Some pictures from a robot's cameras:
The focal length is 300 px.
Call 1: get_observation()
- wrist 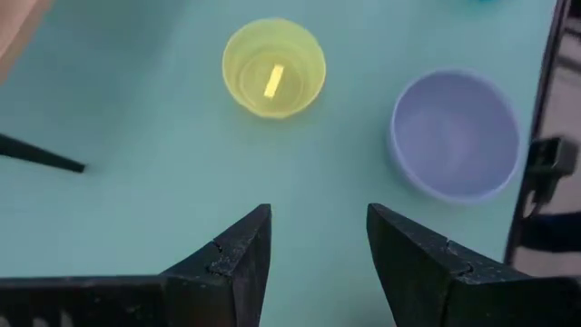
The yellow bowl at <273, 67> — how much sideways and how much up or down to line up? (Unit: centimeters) Left 3.7 cm, then up 4.6 cm
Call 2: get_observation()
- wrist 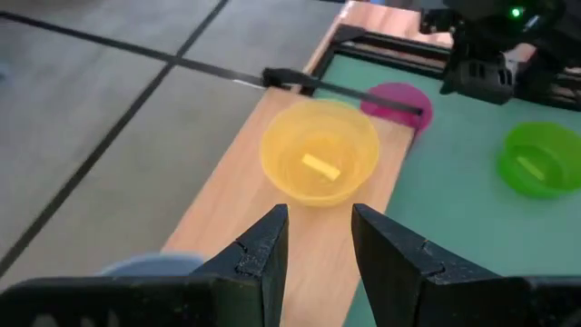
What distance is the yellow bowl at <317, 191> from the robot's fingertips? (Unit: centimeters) 20.6 cm
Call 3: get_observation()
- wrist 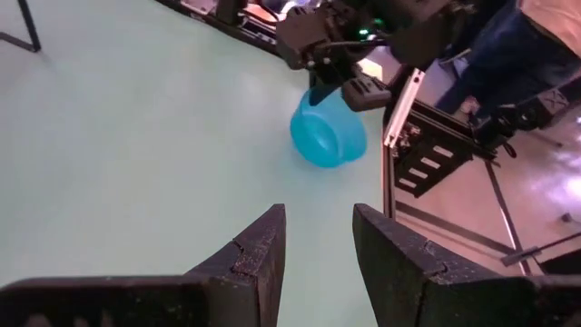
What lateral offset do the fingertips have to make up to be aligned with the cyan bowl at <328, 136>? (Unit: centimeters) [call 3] Right 4.1 cm
